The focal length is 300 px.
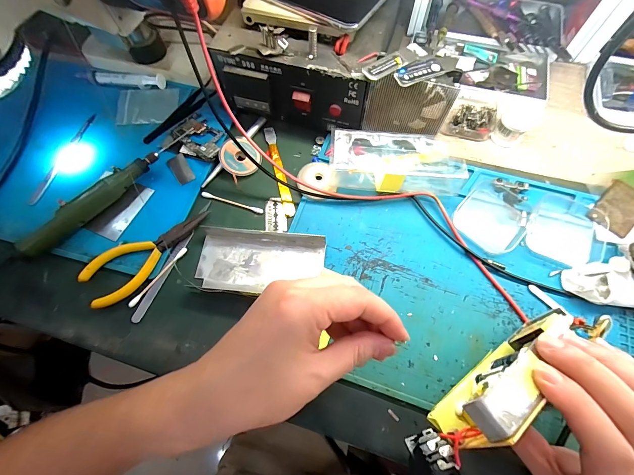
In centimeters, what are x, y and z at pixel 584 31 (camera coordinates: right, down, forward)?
(32.1, -24.8, 35.6)

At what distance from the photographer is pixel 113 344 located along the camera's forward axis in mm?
261

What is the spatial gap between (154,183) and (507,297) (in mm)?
377

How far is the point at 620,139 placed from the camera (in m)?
0.34

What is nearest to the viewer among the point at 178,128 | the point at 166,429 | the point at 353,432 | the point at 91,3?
the point at 166,429

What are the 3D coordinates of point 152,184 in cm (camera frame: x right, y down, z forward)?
(-18.2, -5.9, 32.7)

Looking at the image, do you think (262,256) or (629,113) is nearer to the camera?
(262,256)

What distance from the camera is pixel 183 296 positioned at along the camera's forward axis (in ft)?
0.92

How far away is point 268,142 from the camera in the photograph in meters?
0.35

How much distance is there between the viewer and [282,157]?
0.34 metres

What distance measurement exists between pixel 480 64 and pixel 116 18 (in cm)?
43.0

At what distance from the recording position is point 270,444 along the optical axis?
43.0 cm

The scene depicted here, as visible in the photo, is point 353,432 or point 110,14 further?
point 110,14

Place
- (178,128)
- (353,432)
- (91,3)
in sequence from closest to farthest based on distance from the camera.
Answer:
(353,432) → (91,3) → (178,128)

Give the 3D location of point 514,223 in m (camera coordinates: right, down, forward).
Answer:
(0.199, -0.015, 0.298)

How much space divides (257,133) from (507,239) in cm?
29.4

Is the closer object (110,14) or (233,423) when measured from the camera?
(233,423)

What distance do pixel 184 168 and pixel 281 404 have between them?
0.887 ft

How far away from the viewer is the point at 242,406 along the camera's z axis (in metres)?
0.16

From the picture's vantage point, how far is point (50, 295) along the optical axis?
276 mm

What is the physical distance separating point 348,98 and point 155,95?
0.25 m

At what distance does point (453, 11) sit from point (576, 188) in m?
0.31

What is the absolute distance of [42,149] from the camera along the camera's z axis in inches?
14.64
